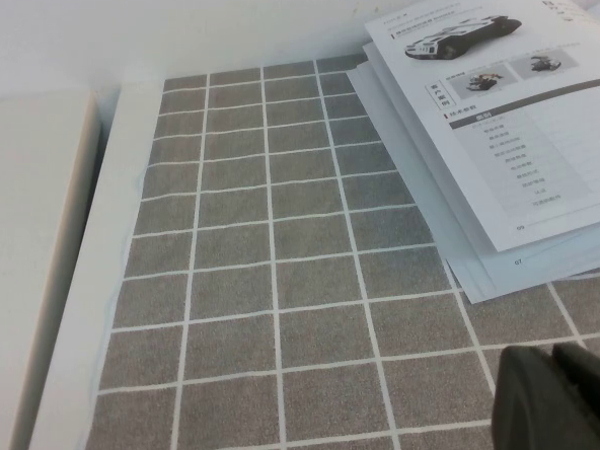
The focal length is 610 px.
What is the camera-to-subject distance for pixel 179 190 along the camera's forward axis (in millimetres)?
446

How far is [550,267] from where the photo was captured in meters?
0.341

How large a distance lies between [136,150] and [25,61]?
0.503ft

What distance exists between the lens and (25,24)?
1.729 ft

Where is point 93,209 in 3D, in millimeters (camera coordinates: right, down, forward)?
(-146, -11, 437)

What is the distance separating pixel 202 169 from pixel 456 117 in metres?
0.191

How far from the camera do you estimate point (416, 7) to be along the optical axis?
1.837 ft

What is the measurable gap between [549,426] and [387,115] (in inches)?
16.59

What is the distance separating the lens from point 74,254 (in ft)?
1.375

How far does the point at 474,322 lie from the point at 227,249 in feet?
0.518

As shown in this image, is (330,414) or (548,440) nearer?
(548,440)

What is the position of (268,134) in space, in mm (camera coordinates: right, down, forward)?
(-26, -73, 494)

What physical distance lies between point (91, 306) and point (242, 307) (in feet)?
0.298

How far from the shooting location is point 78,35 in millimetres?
541

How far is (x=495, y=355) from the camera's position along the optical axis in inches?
12.28

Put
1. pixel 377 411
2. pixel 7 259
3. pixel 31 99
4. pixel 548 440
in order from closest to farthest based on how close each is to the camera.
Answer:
pixel 548 440 < pixel 377 411 < pixel 7 259 < pixel 31 99

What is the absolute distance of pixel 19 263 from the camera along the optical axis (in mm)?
400

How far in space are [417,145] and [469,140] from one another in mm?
38

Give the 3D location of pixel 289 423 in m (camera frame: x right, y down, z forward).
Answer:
(-0.005, 0.095, 0.293)

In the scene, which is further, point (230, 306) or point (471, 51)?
point (471, 51)

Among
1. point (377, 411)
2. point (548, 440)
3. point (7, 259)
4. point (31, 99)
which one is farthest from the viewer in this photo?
point (31, 99)

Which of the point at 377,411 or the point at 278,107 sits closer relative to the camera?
the point at 377,411

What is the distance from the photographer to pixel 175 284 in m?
0.371
